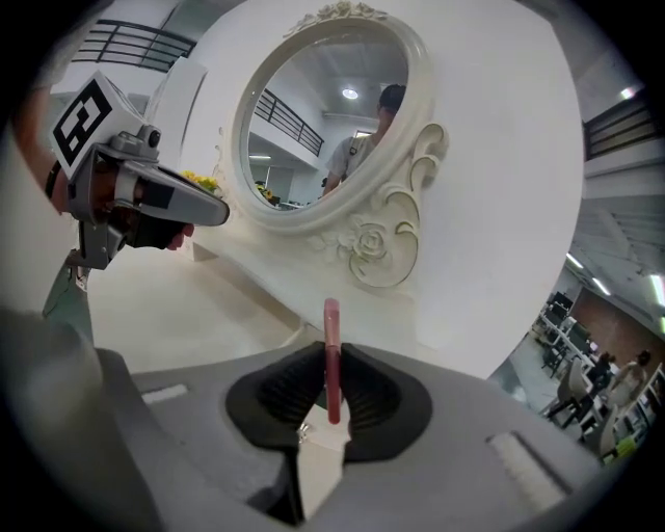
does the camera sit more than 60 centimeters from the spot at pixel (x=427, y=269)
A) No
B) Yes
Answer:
A) No
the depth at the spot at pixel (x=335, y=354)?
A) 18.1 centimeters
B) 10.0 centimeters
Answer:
B) 10.0 centimeters
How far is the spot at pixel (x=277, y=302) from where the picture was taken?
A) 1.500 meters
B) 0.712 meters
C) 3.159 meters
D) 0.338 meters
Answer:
D) 0.338 meters
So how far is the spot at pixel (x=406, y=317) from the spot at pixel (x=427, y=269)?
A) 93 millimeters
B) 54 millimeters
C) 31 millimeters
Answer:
A) 93 millimeters
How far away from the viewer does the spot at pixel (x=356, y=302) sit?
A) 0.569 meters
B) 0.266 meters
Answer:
B) 0.266 meters
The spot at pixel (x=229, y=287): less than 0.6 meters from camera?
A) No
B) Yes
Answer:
B) Yes
